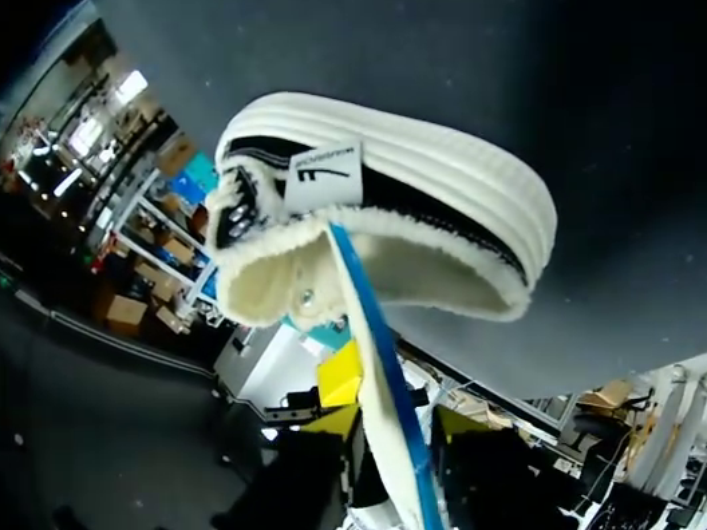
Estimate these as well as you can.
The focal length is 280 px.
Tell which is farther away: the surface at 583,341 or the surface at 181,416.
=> The surface at 181,416
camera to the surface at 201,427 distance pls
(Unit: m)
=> Approx. 3.43 m
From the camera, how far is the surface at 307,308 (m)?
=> Approx. 0.18 m
